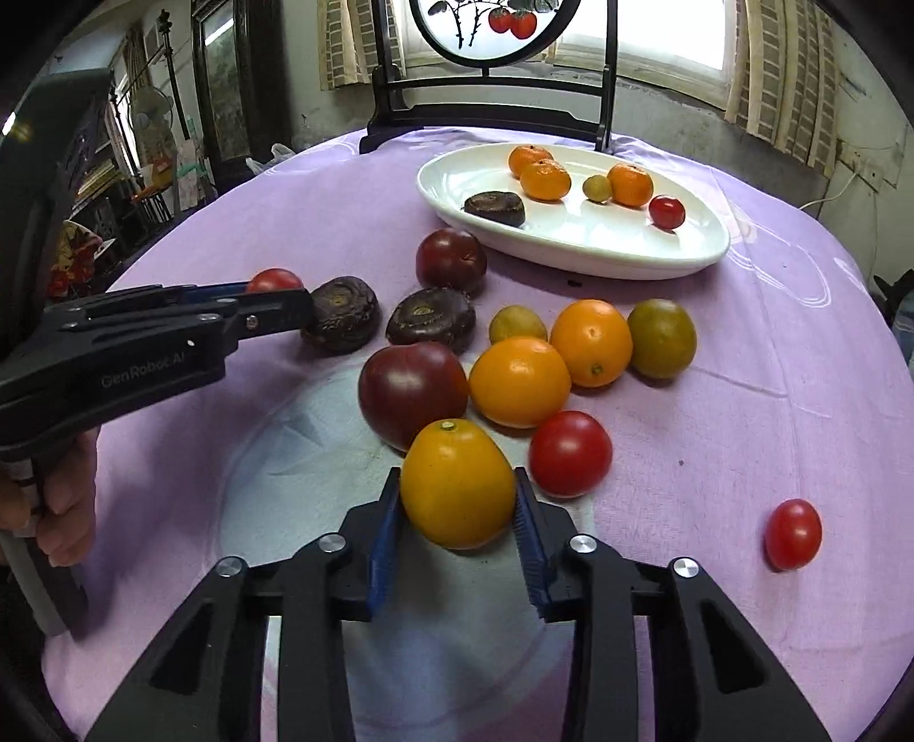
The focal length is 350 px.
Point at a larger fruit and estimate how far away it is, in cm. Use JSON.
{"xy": [455, 480], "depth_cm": 9.3}
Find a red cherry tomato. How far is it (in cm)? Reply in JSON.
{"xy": [569, 449], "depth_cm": 10.9}
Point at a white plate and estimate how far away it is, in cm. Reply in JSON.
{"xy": [610, 241], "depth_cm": 22.3}
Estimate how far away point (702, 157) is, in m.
0.66
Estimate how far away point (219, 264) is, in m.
0.25
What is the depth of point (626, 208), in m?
0.26
